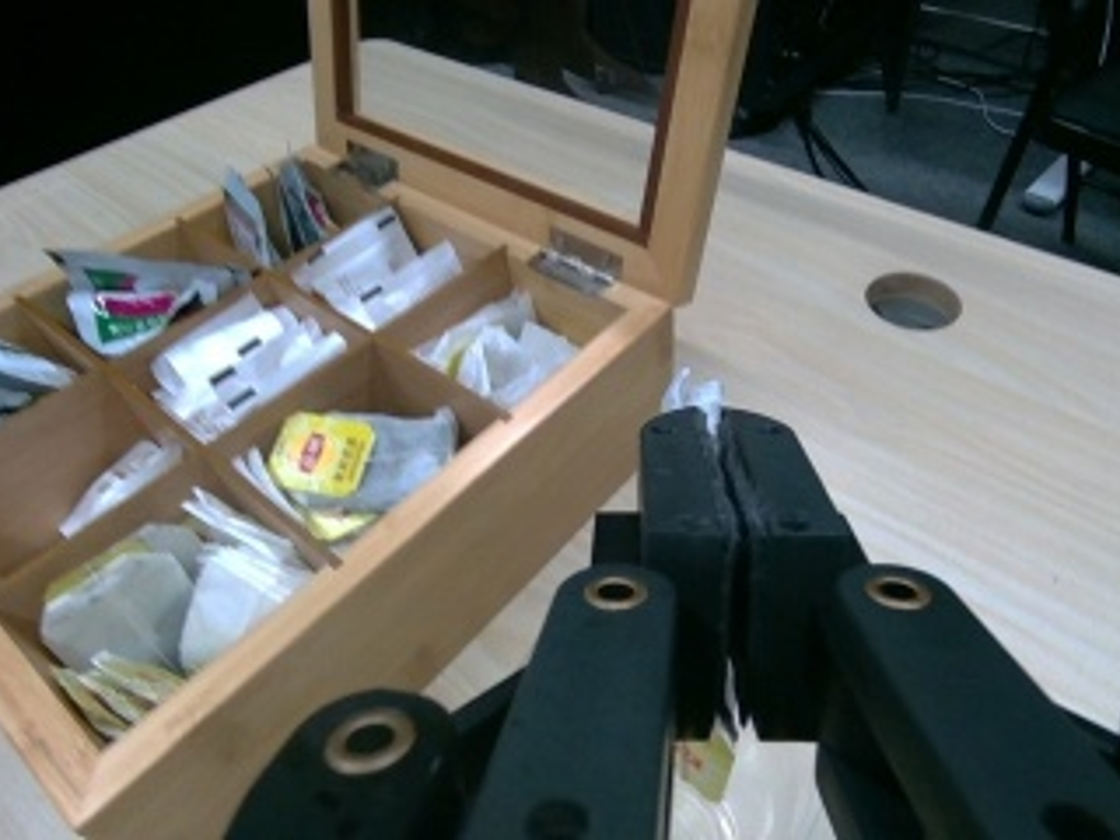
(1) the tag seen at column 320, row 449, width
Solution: 31 mm
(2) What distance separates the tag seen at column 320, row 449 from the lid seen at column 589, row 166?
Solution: 152 mm
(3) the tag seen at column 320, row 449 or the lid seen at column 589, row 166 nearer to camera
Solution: the tag
